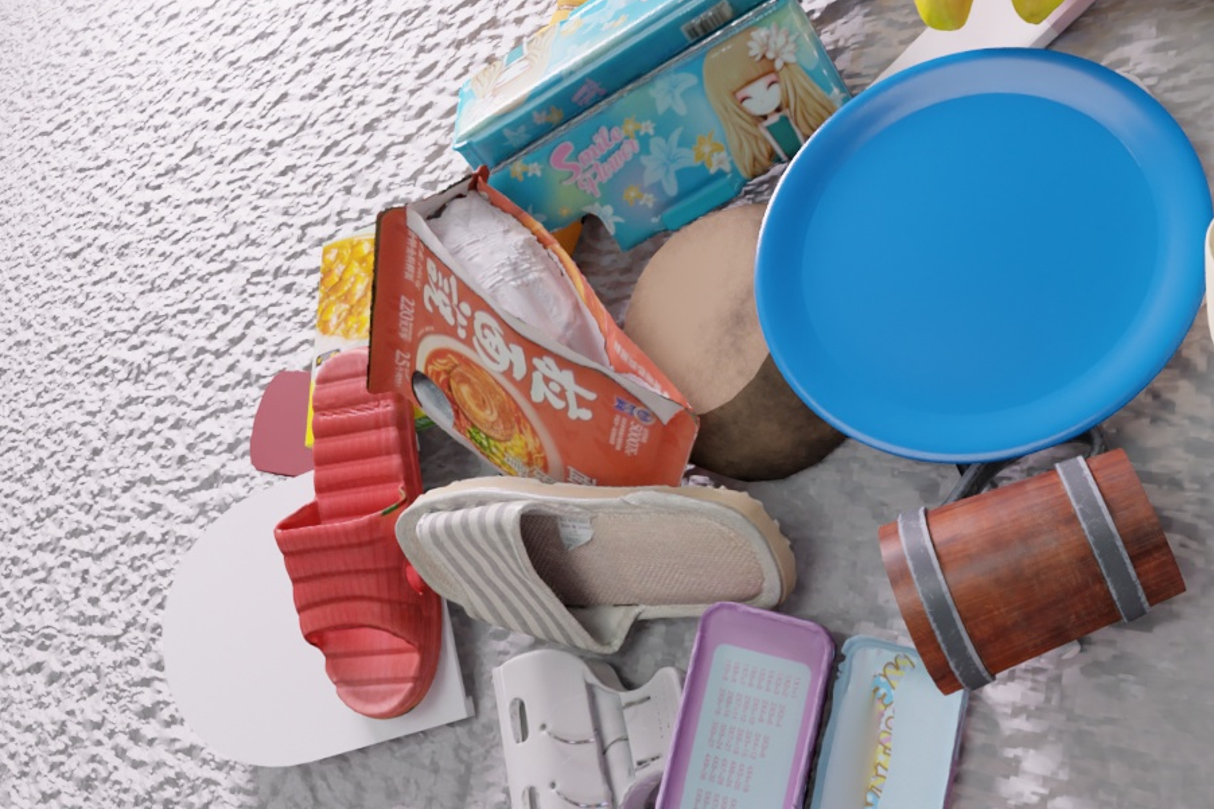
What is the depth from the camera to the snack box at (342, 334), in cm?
89.2
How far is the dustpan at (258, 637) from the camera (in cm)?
88.5
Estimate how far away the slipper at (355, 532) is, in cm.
81.0
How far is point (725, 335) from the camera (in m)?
0.668
